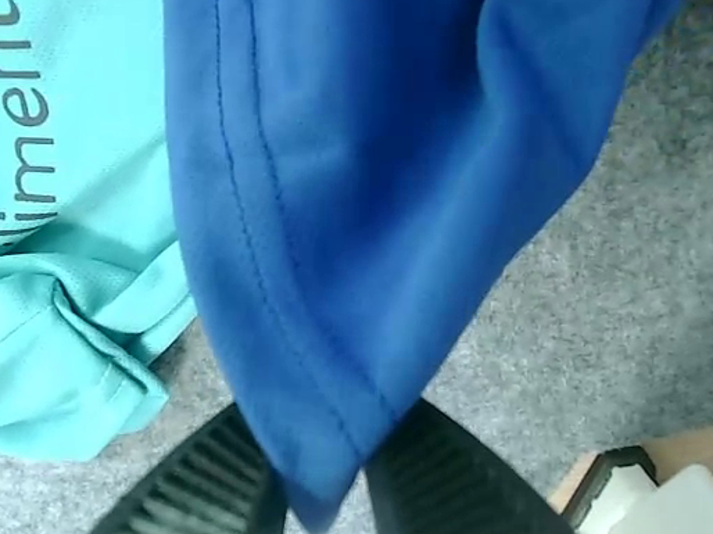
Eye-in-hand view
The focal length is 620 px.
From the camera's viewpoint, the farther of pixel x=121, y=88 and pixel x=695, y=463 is pixel x=695, y=463.
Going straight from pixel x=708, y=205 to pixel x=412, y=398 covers 13.4 cm.
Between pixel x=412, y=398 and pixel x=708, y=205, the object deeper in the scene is pixel x=708, y=205.
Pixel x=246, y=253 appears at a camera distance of 11.5 cm.
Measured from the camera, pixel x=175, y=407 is 22.8 cm away.
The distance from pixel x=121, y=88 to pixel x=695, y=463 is 23.5 cm.
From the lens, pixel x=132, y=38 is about 17.1 cm away.
